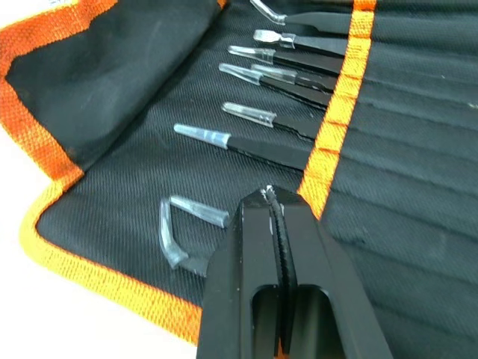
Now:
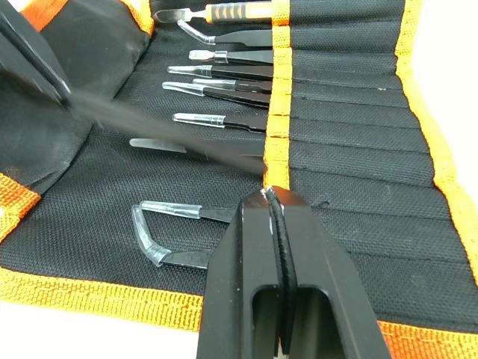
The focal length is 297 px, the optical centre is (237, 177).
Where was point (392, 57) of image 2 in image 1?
out of view
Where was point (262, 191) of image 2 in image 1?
on the gripper
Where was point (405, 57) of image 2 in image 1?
out of view
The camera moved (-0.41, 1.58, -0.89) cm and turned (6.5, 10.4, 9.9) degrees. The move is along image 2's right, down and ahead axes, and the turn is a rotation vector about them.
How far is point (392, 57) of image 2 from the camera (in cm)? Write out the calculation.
Same point in image 1: out of view, so can't triangulate
Depth ≈ 16.6 cm
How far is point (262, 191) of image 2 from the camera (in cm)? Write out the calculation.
Same point in image 1: it moves with the camera, so can't triangulate
Depth ≈ 9.6 cm
